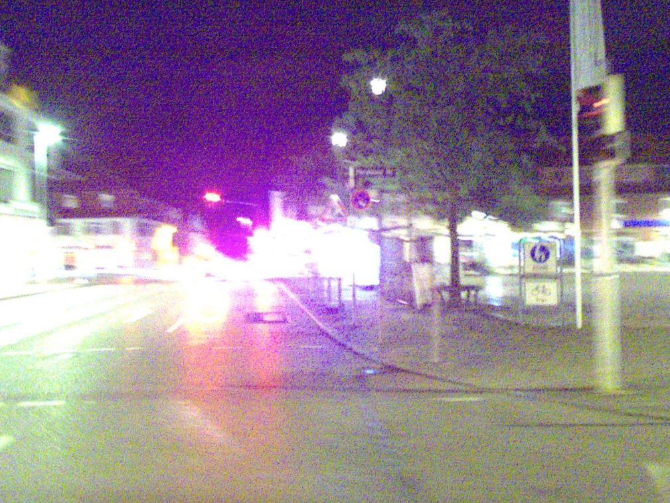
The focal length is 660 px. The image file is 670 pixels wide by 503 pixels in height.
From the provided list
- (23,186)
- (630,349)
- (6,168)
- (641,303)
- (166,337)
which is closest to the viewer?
(630,349)

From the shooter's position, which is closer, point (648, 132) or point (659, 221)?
point (659, 221)

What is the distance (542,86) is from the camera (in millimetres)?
16402

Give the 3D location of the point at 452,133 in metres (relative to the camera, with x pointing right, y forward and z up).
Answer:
(2.53, 14.89, 2.52)

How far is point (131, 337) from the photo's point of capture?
11834 mm

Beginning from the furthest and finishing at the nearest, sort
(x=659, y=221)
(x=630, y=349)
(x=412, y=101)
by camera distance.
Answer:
(x=659, y=221), (x=412, y=101), (x=630, y=349)

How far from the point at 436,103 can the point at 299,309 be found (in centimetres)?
639

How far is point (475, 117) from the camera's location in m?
15.9

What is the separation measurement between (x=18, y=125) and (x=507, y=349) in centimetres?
3589

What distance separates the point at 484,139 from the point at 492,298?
514 cm

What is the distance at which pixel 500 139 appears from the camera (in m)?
15.5

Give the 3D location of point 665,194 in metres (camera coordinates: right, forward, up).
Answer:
(25.11, 54.42, 4.29)

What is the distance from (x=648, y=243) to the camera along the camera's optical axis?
2132 inches

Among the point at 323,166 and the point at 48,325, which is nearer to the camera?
the point at 48,325

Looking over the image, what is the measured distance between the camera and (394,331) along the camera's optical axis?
40.6 ft

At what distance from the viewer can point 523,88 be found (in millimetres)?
16552

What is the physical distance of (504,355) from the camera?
932cm

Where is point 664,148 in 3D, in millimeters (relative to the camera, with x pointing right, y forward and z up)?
(26430, 57265, 8170)

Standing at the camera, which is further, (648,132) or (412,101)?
(648,132)

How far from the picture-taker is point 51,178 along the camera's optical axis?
142ft

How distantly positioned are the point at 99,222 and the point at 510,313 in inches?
2404

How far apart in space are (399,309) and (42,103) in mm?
34820

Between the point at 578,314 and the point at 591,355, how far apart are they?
4972 mm
